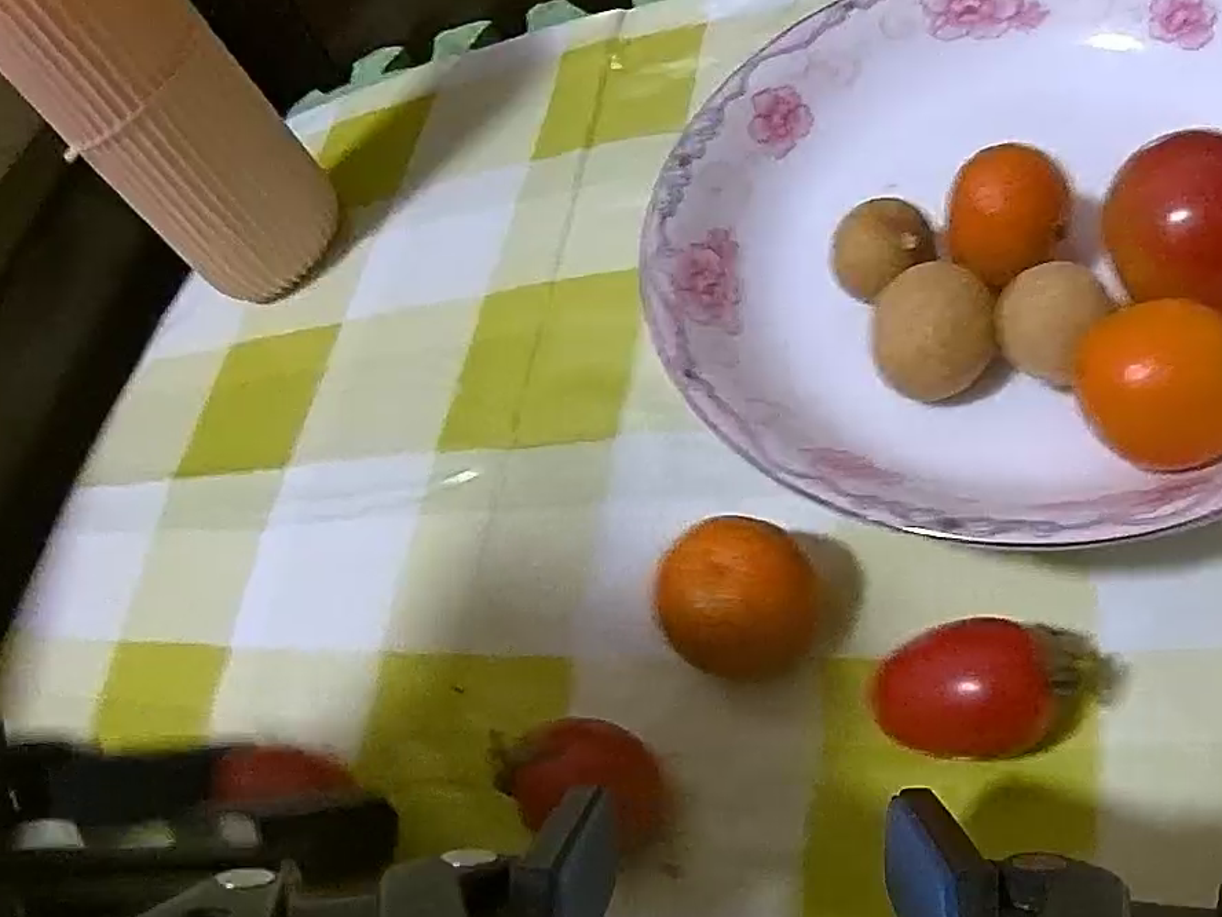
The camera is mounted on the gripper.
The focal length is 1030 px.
Query: Claim one: the cherry tomato located at (970, 689) sits left of the small red tomato located at (1200, 216). Claim two: the cherry tomato located at (970, 689) sits right of the small red tomato located at (1200, 216). Which claim is false, the first claim or the second claim?
1) the first claim
2) the second claim
Result: 2)
Query: Is it accurate to tell a viewer of this photo that the small red tomato located at (1200, 216) sits on the right side of the cherry tomato located at (970, 689)?
1) no
2) yes
Result: 2)
Query: Suppose a life-size photo of the white plate located at (1069, 48) is scaled to the real-world size of the small red tomato located at (1200, 216). Does it get reduced?
1) no
2) yes
Result: 2)
Query: False or true: the cherry tomato located at (970, 689) is not smaller than the white plate located at (1069, 48) in real life?
1) false
2) true
Result: 1)
Query: With the gripper at the image centre, which of its sides is less likely to bump the white plate located at (1069, 48), left or right?
1) left
2) right
Result: 1)
Query: To reach the white plate located at (1069, 48) from the image centre, should the gripper move towards or away from the image's right edge?
1) towards
2) away from
Result: 1)
